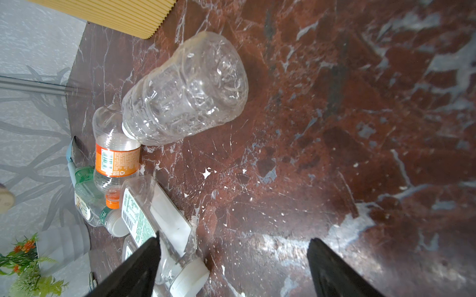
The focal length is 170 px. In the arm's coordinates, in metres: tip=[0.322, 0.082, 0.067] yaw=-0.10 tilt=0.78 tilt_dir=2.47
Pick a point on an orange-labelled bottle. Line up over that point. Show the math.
Orange-labelled bottle: at (116, 159)
Going straight down, the gripper lands at: (274, 209)
Offset right in the picture ≈ -0.218 m
Offset up in the picture ≈ 0.027 m
Picture right, in the arm's axes = (cos(yaw), sin(yaw)) = (cos(-0.10), sin(-0.10)) = (0.995, -0.100)
Picture up, in the arm's axes = (-sin(yaw), cos(yaw)) = (0.100, 0.995)
Move = offset right * picture right + offset up * picture up = -0.218 * (0.995, -0.100) + 0.027 * (0.100, 0.995) = (-0.214, 0.049) m
Target = tip + move = (0.322, 0.082) + (-0.214, 0.049) = (0.108, 0.131) m
Distance to move = sqrt((-0.214)^2 + 0.049^2) = 0.220 m
Lined up already (within 0.02 m)? 0.220 >= 0.02, so no
